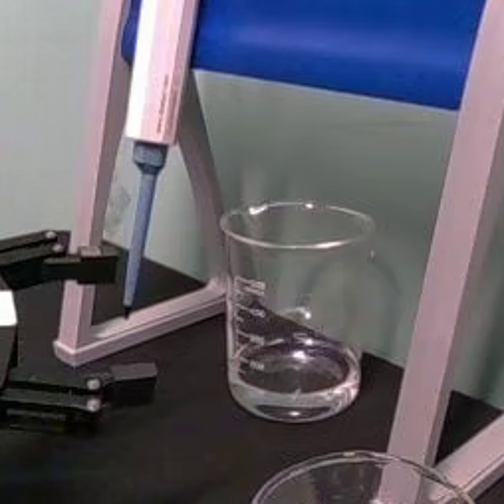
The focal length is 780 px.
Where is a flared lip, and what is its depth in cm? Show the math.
Pixel: (364, 221)
Endpoints: (221, 225), (374, 225)
Span in pixels = 374 - 221 = 153 px
True span ≈ 9.3 cm
Distance from the camera = focal length × true span / span in pixels = 780 × 9.3 / 153 = 47.4 cm
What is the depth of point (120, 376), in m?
0.312
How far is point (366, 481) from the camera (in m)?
0.165
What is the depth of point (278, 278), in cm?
44.5
